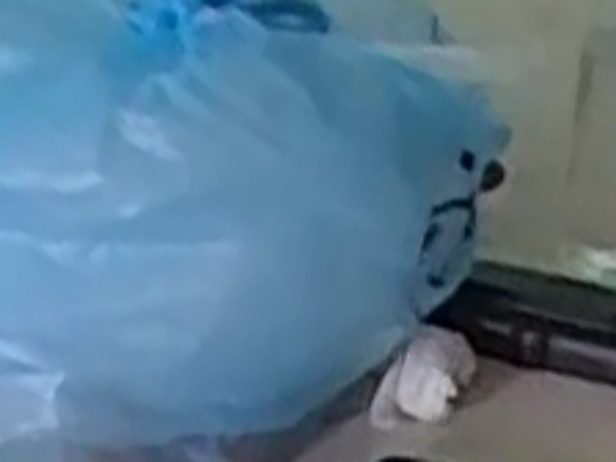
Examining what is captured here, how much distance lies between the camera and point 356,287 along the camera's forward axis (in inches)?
26.15

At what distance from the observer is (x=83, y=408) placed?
63.6 cm

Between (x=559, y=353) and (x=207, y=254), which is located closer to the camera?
(x=207, y=254)

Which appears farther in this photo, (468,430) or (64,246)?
(468,430)

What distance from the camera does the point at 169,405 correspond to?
2.130 ft

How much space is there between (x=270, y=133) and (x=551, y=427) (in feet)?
0.585

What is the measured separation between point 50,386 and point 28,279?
0.040 metres

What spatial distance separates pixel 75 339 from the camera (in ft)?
2.077

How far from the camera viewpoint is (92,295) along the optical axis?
0.633m

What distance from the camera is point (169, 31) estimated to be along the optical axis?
0.689m

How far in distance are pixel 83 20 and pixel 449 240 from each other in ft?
0.557

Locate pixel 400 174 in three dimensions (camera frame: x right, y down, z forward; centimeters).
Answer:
(3.6, -2.2, 68.3)

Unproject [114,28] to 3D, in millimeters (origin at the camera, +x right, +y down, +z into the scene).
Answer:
(-76, -80, 694)

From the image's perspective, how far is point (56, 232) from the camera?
63.0 centimetres

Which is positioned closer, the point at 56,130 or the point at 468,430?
the point at 56,130

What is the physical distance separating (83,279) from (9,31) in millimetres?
115

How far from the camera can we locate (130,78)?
651mm

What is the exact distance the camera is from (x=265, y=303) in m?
0.643

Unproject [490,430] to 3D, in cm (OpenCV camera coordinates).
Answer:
(7.4, 8.0, 70.6)

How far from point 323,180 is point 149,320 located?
0.267 feet

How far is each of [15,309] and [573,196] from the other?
1.025ft
